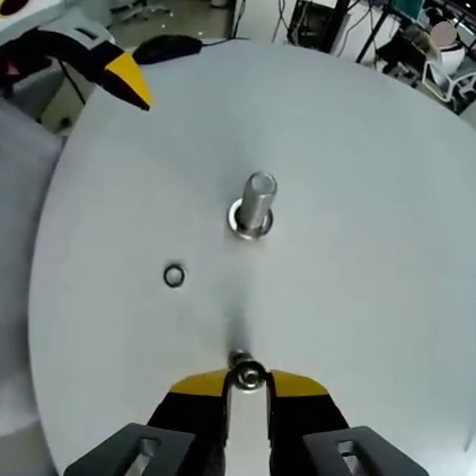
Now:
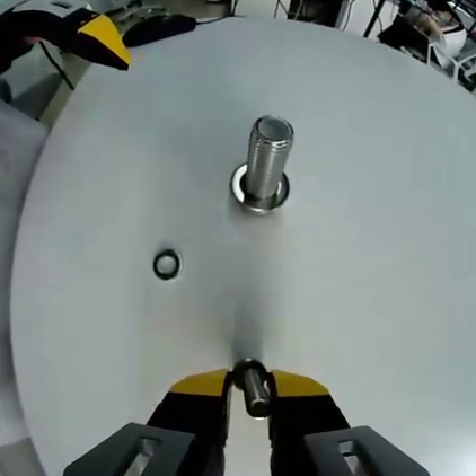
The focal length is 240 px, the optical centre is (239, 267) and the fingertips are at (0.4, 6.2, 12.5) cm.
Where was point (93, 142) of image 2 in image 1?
[107, 162]
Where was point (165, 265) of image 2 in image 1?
[173, 276]
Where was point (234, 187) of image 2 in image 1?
[229, 217]
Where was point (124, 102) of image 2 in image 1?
[136, 125]
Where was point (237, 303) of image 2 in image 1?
[230, 310]
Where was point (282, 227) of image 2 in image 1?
[270, 248]
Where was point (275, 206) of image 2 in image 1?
[261, 235]
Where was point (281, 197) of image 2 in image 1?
[266, 228]
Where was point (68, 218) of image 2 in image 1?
[84, 230]
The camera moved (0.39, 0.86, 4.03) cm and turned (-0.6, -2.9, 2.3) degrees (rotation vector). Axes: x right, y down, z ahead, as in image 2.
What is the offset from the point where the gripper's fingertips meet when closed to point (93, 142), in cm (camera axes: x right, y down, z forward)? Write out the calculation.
Same point in image 1: (107, 162)
Lens distortion: too large to triangulate
Depth ≈ 16.5 cm
Right of the camera ≈ -13.3 cm
Down from the camera ≈ -11.3 cm
Offset = (right, down, depth) - fingertips = (-13.3, -11.3, 16.5) - (0.4, 6.2, 12.5) = (-13.7, -17.5, 4.0) cm
Would the fingertips close on that exact spot? no
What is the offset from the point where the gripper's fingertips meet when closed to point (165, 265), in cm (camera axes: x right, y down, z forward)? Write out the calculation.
Same point in image 1: (173, 276)
Lens distortion: small
With the camera's turn undone = (173, 276) rotated by (0.6, 2.9, -2.3) degrees = (186, 276)
Parallax in x = 186 - 165 = 21 px
Pixels from centre = 186 - 239 = -53 px
Depth = (focal length · move right - pixels from centre · move ahead) / parallax = (240 · 0.39 - (-53) · 4.03) / 21 = (93.6 - (-213.59)) / 21 = 307.19 / 21 = 14.6 cm
Right of the camera ≈ -4.7 cm
Down from the camera ≈ -0.1 cm
Offset = (right, down, depth) - fingertips = (-4.7, -0.1, 14.6) - (0.4, 6.2, 12.5) = (-5.1, -6.3, 2.1) cm
Would the fingertips close on that exact spot? no
